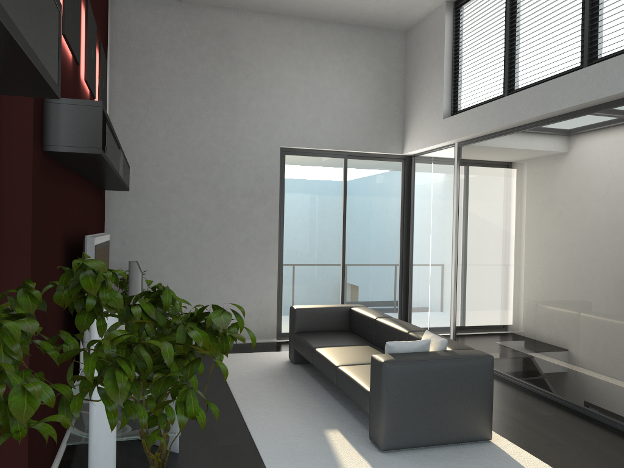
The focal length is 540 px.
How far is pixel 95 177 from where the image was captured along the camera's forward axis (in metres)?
4.61

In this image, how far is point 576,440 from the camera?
415 centimetres

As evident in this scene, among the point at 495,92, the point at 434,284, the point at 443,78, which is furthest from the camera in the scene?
the point at 434,284

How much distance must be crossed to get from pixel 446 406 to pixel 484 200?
3.03 metres

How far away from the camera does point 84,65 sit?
15.2 feet

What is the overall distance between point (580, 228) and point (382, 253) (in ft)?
11.5

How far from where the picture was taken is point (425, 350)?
4145mm

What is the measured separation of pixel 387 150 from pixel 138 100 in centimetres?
350

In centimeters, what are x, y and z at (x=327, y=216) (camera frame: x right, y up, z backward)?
(22, 25, -777)

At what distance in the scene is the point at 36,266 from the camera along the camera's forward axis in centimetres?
288

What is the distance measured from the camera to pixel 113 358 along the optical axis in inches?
41.2

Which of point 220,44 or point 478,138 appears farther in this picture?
point 220,44

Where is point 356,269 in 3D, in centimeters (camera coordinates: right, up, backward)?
(65, -51, -793)

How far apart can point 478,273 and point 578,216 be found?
1663 millimetres

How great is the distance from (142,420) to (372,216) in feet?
22.8

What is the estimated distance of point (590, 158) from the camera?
4732 mm

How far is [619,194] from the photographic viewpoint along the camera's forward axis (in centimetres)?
443

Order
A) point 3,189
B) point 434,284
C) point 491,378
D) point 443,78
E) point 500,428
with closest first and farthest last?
1. point 3,189
2. point 491,378
3. point 500,428
4. point 443,78
5. point 434,284

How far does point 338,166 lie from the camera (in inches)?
307

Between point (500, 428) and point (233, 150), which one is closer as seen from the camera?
point (500, 428)

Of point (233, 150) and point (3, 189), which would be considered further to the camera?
point (233, 150)

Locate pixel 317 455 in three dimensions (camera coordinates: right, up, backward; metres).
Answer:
(0.04, -1.54, -3.75)

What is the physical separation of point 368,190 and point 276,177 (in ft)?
4.65
